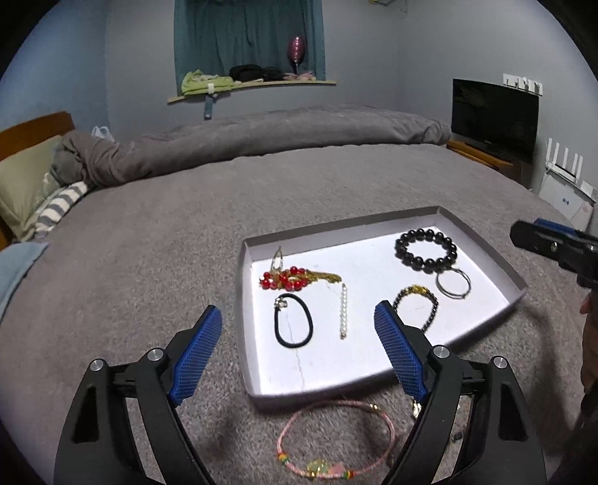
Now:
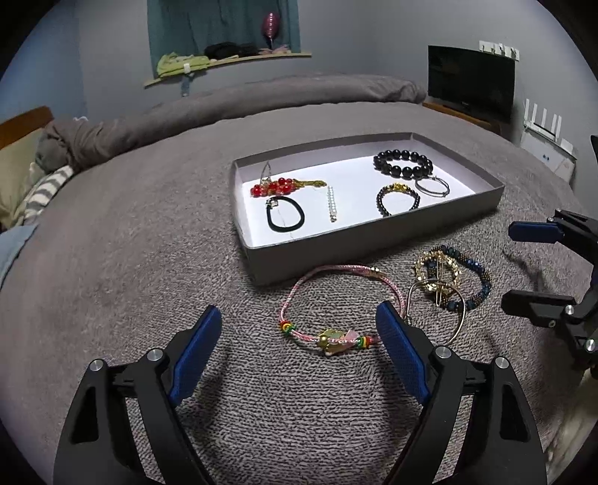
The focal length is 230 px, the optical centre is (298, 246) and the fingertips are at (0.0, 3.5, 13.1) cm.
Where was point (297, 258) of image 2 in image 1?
[299, 399]
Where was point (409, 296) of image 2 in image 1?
[402, 429]
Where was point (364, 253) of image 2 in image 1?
[367, 387]
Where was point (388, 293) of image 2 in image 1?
[382, 427]
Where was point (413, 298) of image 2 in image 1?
[405, 431]
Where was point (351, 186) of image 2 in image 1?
[366, 286]
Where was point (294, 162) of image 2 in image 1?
[309, 242]
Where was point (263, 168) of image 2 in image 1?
[275, 253]
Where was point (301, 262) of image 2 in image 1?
[303, 399]
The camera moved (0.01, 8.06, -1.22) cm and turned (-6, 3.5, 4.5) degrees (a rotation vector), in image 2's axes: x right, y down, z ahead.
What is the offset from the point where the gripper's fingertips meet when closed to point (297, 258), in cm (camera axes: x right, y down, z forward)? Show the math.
In image 1: (299, 399)
Lens distortion: too large to triangulate
Depth by eye: about 15.1 cm
Right of the camera = (x - centre x) * depth / focal length = (297 - 298) * 15.1 / 230 = -0.1 cm
Down from the camera = (y - centre y) * depth / focal length = (258 - 246) * 15.1 / 230 = 0.8 cm
Offset = (right, down, depth) - fingertips = (-0.1, 0.8, 15.1) - (0.0, 3.5, 13.1) = (-0.1, -2.7, 2.0) cm
Between the fingers? no
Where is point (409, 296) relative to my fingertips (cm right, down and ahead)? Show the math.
In image 1: (402, 429)
Lens distortion: too large to triangulate
Depth by eye: about 14.3 cm
Right of the camera: about 7.7 cm
Down from the camera: about 3.4 cm
Offset = (right, down, depth) - fingertips = (7.7, 3.4, 14.3) - (0.0, 3.5, 13.1) = (7.7, -0.1, 1.2) cm
Between the fingers? no
